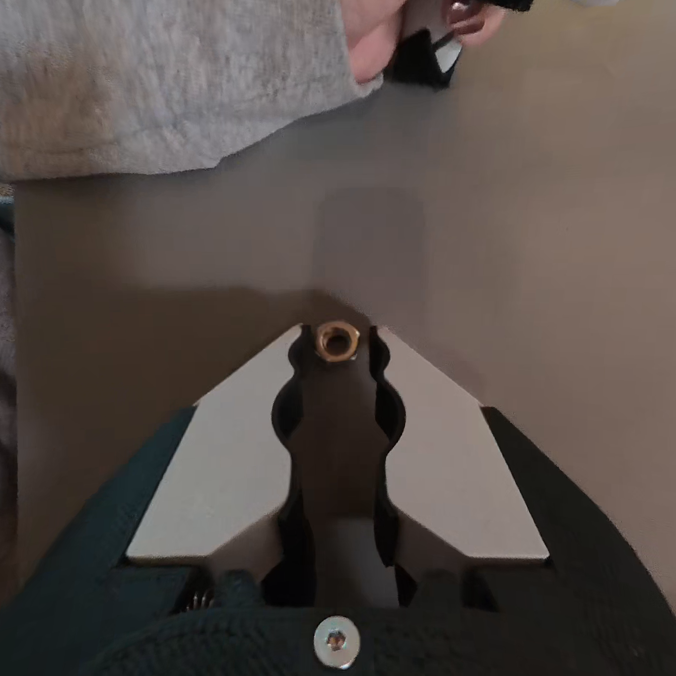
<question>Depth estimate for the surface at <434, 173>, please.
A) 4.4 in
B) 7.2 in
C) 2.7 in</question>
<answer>B</answer>
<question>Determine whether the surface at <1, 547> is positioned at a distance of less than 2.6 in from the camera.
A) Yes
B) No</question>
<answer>B</answer>
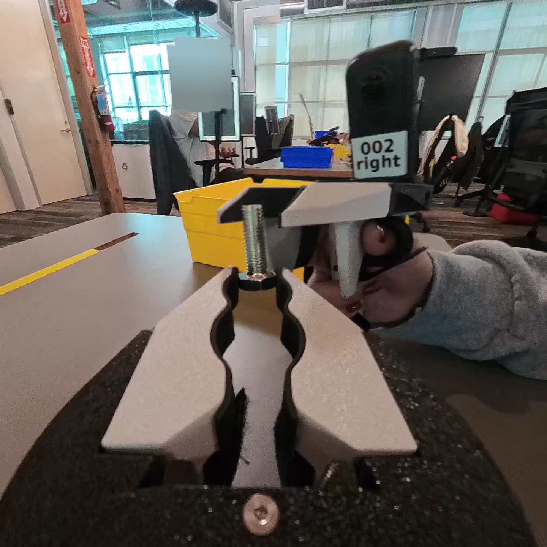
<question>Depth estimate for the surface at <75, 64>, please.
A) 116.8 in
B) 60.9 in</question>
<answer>A</answer>
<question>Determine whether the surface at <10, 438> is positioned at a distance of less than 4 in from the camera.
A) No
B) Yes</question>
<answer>A</answer>
